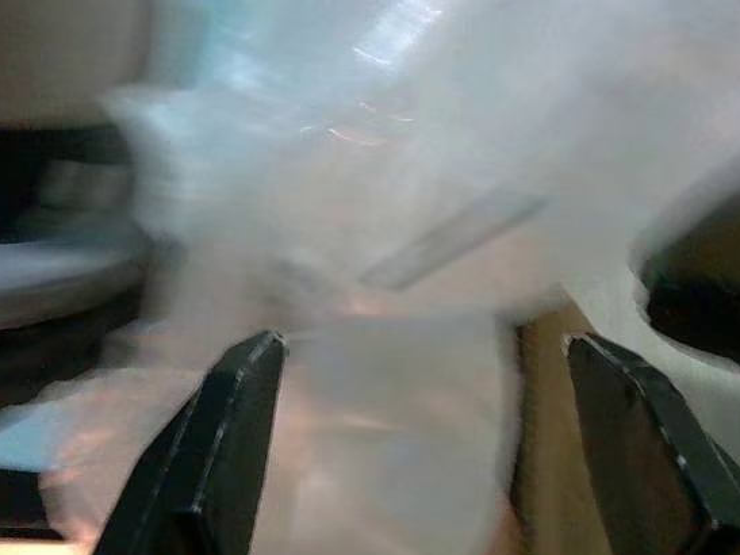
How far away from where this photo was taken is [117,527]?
0.07 metres

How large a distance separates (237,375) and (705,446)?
0.07 m

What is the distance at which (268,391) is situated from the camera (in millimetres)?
100

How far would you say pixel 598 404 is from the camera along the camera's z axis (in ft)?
0.31

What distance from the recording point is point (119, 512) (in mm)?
67

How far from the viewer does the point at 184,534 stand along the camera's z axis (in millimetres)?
68

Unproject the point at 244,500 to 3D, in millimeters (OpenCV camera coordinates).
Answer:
(-19, 33, 81)

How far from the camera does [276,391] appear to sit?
108mm

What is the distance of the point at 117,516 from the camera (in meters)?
0.07

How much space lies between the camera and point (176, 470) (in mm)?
71

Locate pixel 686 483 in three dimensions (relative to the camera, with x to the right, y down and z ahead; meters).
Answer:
(0.040, 0.026, 0.067)

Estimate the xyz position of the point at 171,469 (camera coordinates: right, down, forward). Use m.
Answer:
(-0.026, 0.025, 0.071)

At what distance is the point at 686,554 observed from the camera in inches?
2.61
